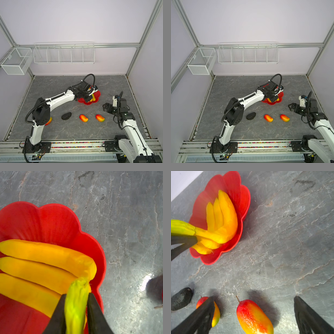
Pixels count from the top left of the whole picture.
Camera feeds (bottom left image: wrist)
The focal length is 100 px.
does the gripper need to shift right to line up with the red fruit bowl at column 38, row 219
No
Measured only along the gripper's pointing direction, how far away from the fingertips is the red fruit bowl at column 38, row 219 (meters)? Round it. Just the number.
0.13
